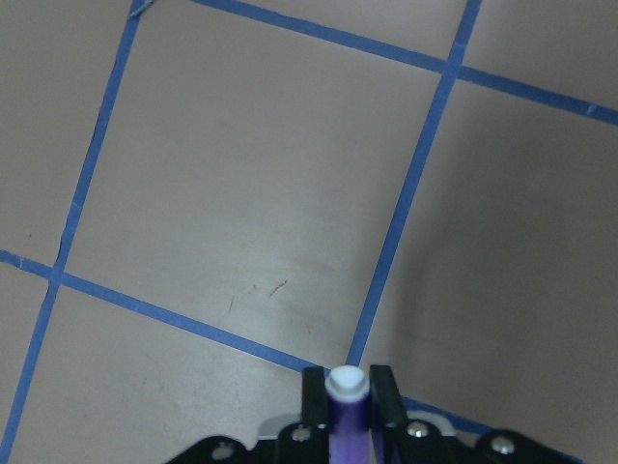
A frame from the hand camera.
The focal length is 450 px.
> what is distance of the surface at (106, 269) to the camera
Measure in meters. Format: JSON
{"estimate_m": 0.353}
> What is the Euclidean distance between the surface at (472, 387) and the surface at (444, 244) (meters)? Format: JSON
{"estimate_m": 0.106}
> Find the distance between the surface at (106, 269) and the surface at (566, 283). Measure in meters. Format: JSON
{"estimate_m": 0.343}
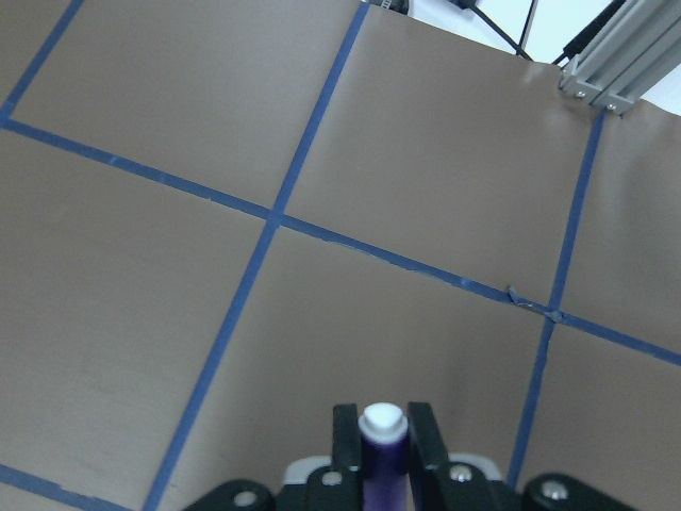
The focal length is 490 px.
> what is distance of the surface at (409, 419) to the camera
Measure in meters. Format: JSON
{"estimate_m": 0.140}
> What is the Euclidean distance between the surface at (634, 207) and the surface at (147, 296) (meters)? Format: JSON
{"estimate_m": 0.428}
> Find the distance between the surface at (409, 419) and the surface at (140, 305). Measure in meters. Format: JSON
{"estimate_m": 0.292}
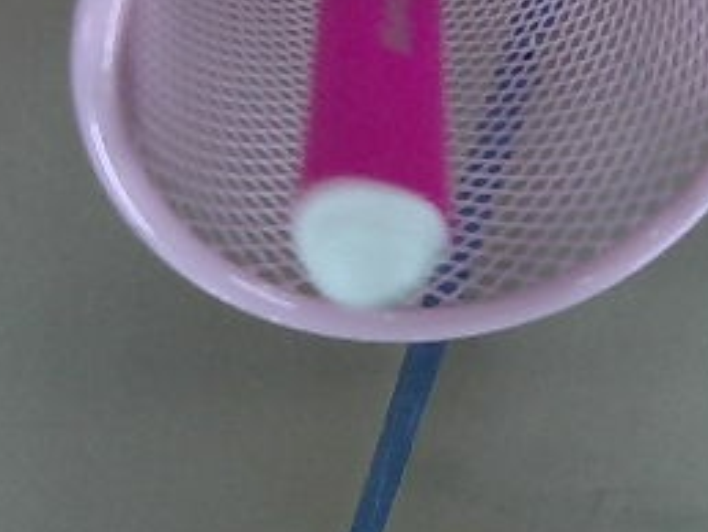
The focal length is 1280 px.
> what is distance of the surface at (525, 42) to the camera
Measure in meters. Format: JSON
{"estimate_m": 0.224}
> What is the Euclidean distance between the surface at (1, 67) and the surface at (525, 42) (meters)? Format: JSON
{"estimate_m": 0.107}
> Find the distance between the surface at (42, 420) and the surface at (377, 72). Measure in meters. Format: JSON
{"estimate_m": 0.216}
